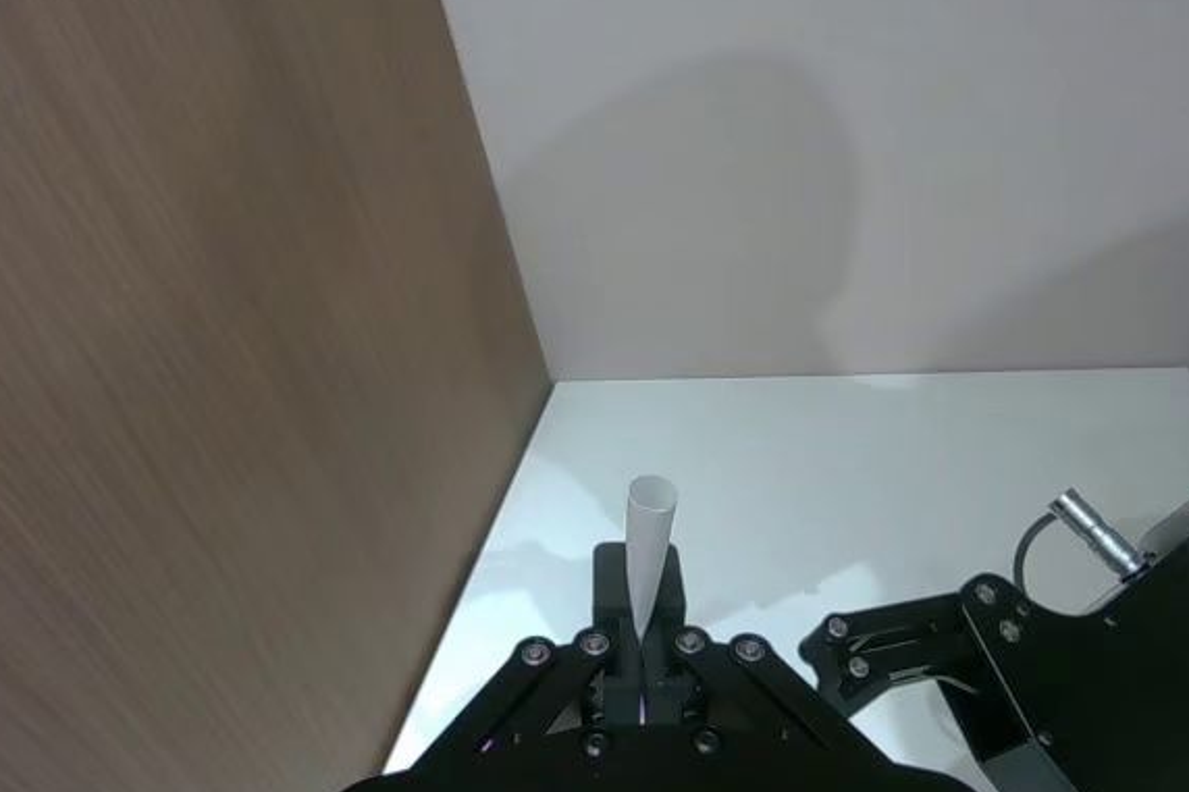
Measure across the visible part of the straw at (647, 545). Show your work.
Physical size: about 3.0 cm
Opposite edges: (637, 634), (655, 477)
Size in pixels = sqrt((655 - 637)^2 + (634 - 477)^2) = 158 px
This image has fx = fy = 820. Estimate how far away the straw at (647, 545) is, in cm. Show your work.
Distance from the camera = focal length * physical size / size in pixels = 820 * 3.0 / 158 = 15.6 cm
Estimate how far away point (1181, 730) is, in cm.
19.6
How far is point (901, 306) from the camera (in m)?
0.63
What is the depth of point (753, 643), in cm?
14.6
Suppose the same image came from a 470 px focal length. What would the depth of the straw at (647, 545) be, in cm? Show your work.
Distance from the camera = focal length * physical size / size in pixels = 470 * 3.0 / 158 = 8.9 cm
